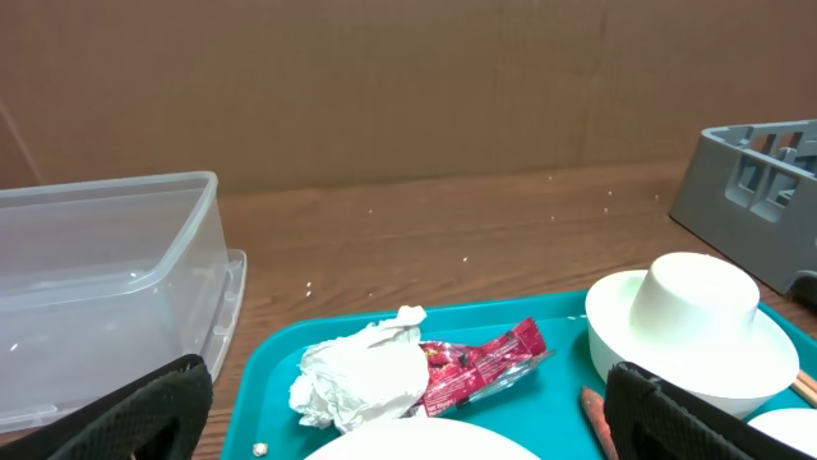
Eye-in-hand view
If someone wants the gripper to touch the red wrapper, which way, right or left, should they move it in the camera's view? -> Right
If a tool sits on the left side of the red wrapper in the camera's view and pushes it sideways, will the red wrapper move away from the gripper? -> Yes
